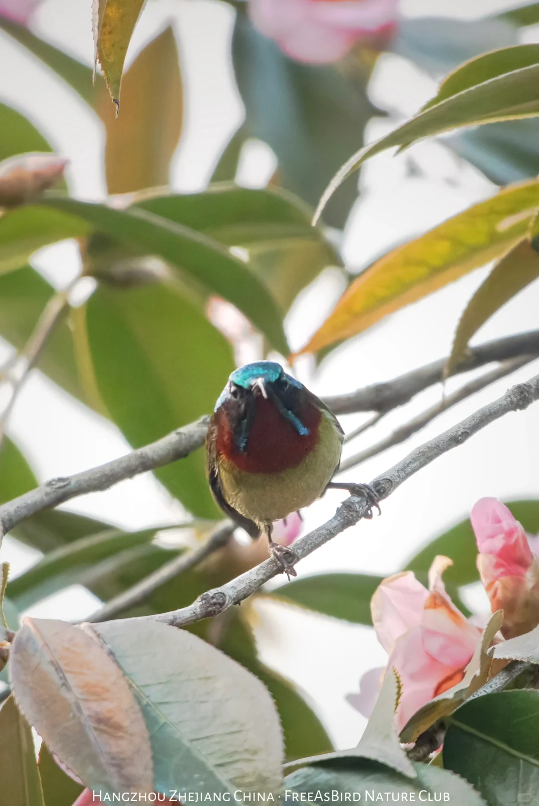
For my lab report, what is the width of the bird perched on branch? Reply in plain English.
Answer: Best guess: 42mm.
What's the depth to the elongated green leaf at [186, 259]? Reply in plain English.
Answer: I'd estimate 388mm.
